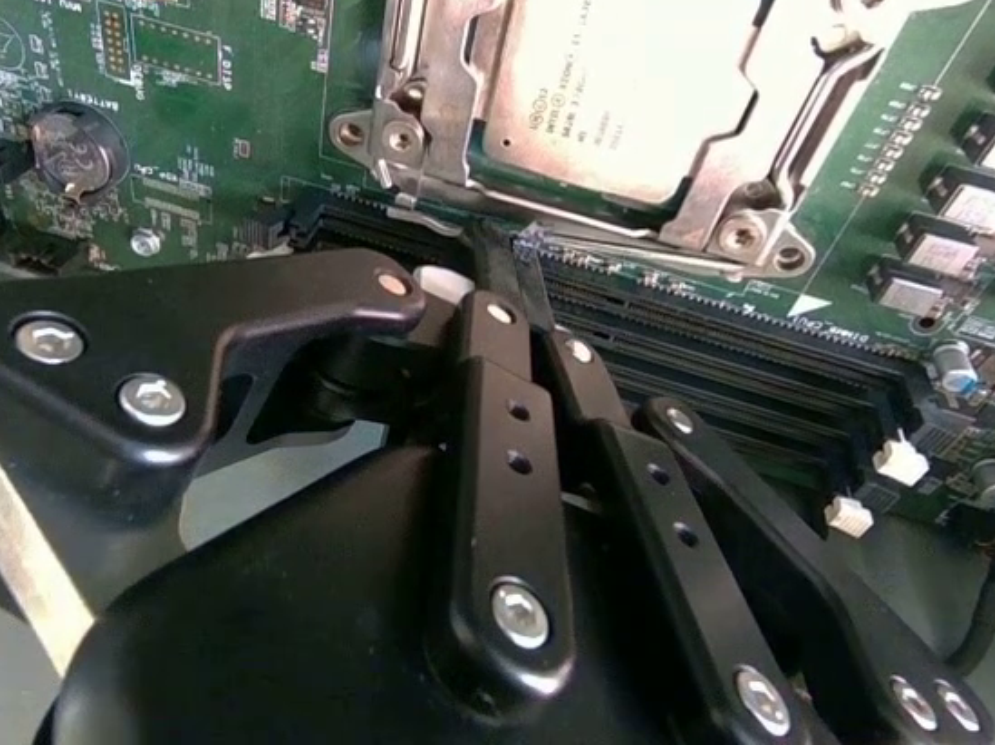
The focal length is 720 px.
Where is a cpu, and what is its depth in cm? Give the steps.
Pixel: (622, 55)
Opposite edges: (506, 42), (749, 102)
Size in the image = √((749 − 506)² + (102 − 42)²) = 250 px
Real size ≈ 4.3 cm
Distance = focal length × real size / size in the image = 720 × 4.3 / 250 = 12.4 cm
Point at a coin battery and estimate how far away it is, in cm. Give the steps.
Pixel: (75, 151)
Opposite edges: (71, 104), (88, 199)
Size in the image = √((88 − 71)² + (199 − 104)²) = 97 px
Real size ≈ 2.3 cm
Distance = focal length × real size / size in the image = 720 × 2.3 / 97 = 17.1 cm
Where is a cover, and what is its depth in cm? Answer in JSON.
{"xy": [439, 22], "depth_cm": 12.8}
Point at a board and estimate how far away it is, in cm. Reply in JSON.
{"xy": [225, 55], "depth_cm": 14.9}
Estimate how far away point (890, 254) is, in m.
0.140
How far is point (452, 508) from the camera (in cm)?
7.4
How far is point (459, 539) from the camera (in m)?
0.069
